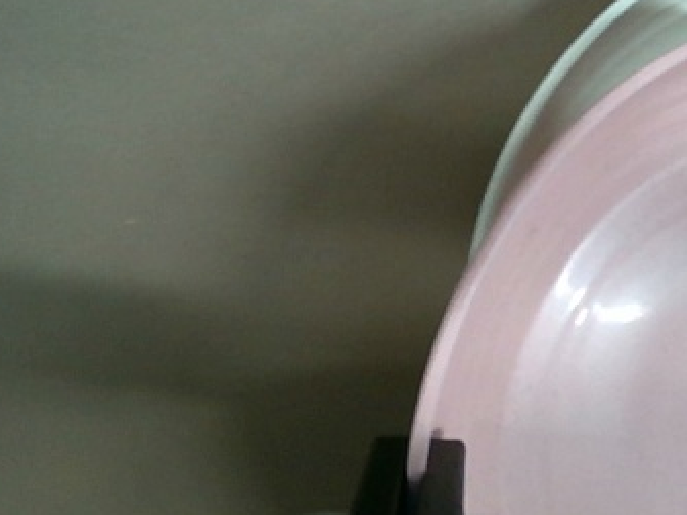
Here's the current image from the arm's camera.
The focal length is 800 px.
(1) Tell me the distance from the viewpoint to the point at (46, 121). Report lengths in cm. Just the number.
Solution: 20.5
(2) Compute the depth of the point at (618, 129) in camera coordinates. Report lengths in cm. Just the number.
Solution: 14.7
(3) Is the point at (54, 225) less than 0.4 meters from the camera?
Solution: Yep
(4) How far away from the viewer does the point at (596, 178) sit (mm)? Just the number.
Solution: 152
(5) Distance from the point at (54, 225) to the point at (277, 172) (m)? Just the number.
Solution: 0.057
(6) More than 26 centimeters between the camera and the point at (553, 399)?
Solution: Nope
